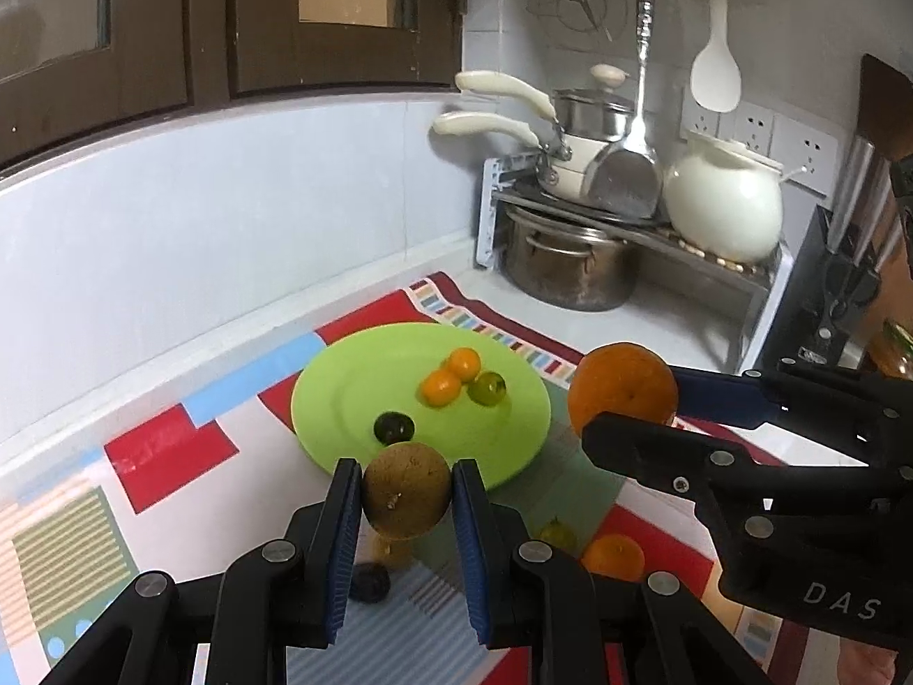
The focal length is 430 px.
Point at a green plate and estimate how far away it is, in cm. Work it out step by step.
Position in the image: (370, 371)
Opposite edges: (295, 388), (550, 416)
Apparent size = √((550 − 295)² + (416 − 388)²) = 257 px
Real size ≈ 22.2 cm
Depth = focal length × real size / apparent size = 430 × 22.2 / 257 = 37.1 cm
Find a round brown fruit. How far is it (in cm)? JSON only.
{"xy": [409, 475], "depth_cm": 11.2}
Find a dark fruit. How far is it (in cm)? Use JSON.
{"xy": [370, 586], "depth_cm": 22.6}
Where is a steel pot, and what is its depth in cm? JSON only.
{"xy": [568, 264], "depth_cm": 49.4}
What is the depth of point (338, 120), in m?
0.369
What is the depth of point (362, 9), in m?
0.389
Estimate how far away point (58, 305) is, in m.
0.250
